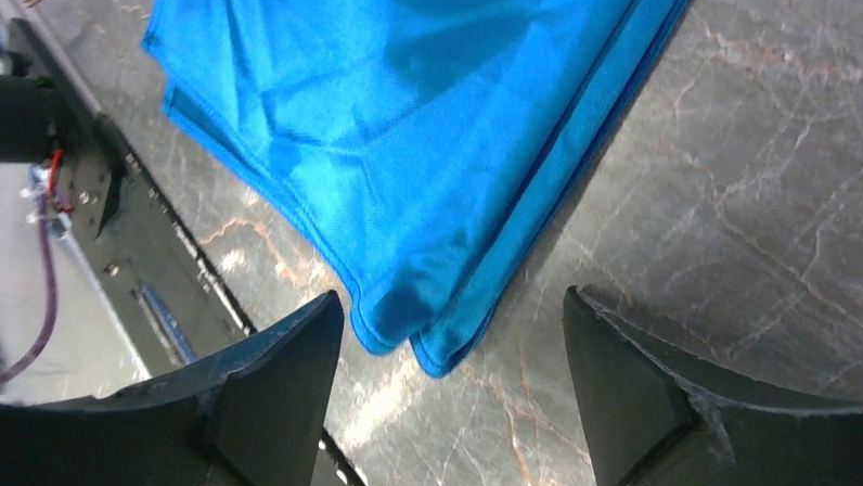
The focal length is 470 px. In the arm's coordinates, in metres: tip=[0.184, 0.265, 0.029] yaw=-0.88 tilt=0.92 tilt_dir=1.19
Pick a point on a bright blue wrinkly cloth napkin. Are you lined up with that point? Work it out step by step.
Bright blue wrinkly cloth napkin: at (410, 109)
Spot straight below the gripper: (473, 294)
Offset right in the picture: about -0.027 m
Offset up in the picture: about 0.064 m
Picture right, in the arm's axes = (cos(yaw), sin(yaw)) = (cos(-0.88), sin(-0.88)) = (0.637, -0.771)
Picture up, in the arm's axes = (-sin(yaw), cos(yaw)) = (0.771, 0.637)
Move = offset right * picture right + offset up * picture up = -0.027 * (0.637, -0.771) + 0.064 * (0.771, 0.637) = (0.032, 0.062) m
Target = tip + move = (0.184, 0.265) + (0.032, 0.062) = (0.216, 0.327) m
Length of the move = sqrt(0.032^2 + 0.062^2) = 0.070 m
Lined up (within 0.02 m)? 0.070 >= 0.02, so no
